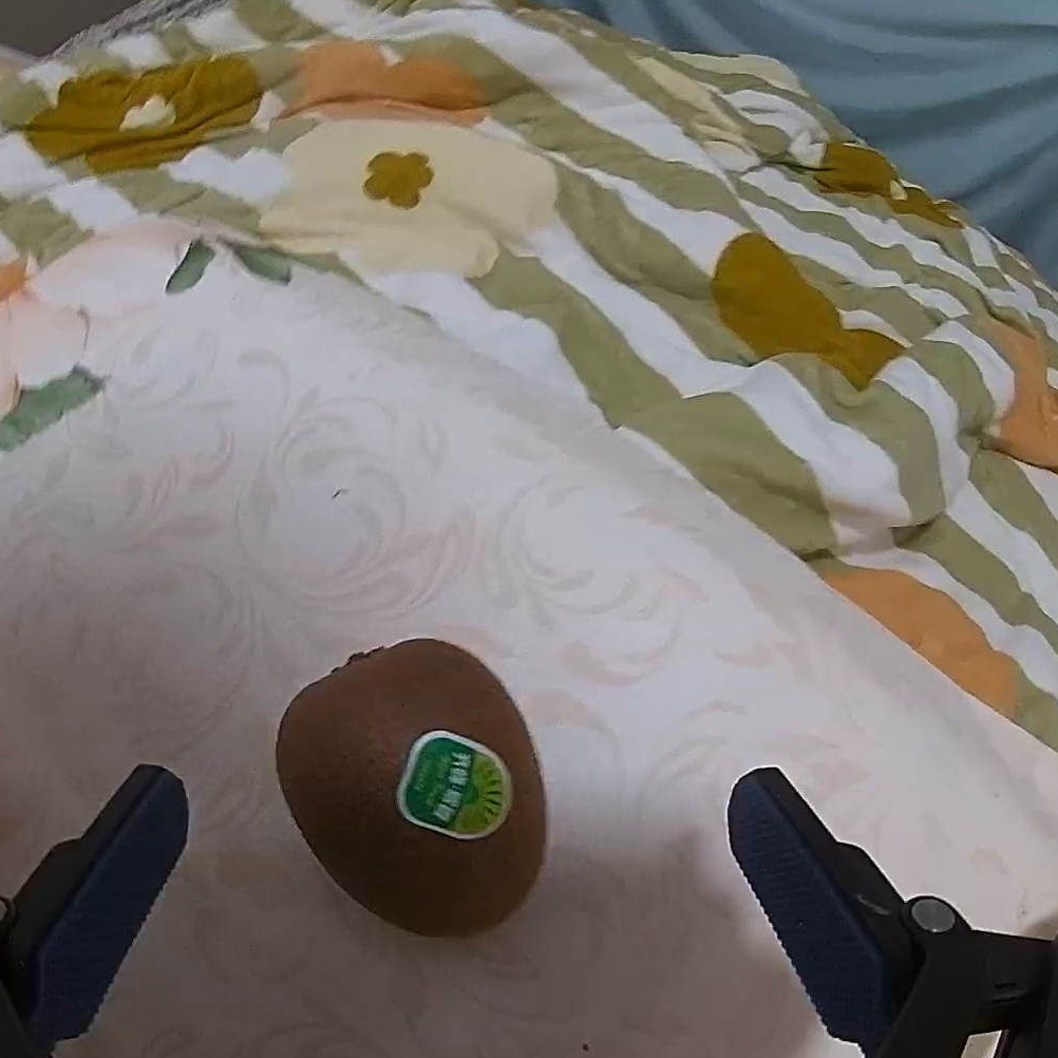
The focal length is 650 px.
Width of the green sticker at column 416, row 786 please. [millimetres] Digits only. Answer: 21
What distance is the green sticker at column 416, row 786 from the camera at (millimetres)? Digits only. Answer: 113
